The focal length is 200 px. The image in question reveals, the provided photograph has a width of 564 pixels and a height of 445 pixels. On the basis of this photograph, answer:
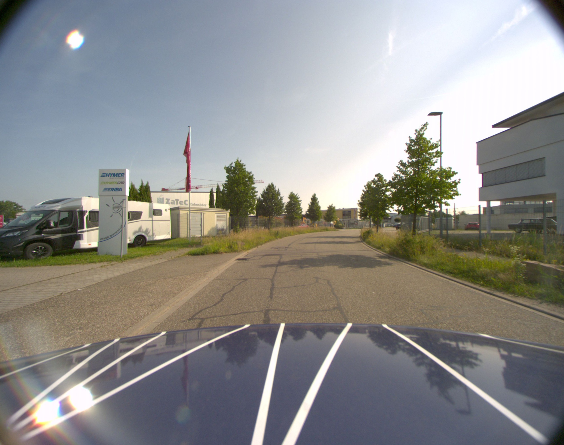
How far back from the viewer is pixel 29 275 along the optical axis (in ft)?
19.9

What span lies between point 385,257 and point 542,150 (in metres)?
19.8

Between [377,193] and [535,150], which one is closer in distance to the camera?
[377,193]

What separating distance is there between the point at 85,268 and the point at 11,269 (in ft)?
7.67

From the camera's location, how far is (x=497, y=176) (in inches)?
794

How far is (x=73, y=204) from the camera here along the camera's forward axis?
882 cm

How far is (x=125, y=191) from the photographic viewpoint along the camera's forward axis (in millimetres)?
9069

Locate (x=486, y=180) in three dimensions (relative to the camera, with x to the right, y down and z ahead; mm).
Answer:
(21800, -4773, 21210)

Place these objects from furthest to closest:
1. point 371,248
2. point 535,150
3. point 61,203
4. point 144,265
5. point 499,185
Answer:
point 499,185 > point 535,150 > point 371,248 > point 61,203 > point 144,265

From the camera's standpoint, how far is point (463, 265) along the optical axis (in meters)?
6.58

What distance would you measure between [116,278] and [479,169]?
31782mm

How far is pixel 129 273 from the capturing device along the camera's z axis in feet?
21.2

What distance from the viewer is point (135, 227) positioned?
11437mm

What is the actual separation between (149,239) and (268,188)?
11.5 m

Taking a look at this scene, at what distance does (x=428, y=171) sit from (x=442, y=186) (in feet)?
5.17

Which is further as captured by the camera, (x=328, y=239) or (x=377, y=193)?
(x=328, y=239)

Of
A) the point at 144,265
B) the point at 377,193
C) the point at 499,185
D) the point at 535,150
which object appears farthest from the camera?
the point at 499,185

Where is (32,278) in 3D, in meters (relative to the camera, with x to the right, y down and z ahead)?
(-7.27, 1.56, 5.74)

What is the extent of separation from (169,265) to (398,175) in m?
10.8

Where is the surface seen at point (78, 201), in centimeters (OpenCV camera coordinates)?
(-924, -107, 896)

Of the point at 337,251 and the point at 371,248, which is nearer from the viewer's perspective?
the point at 337,251

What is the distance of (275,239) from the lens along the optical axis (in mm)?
18163

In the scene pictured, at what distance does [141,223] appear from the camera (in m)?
11.9
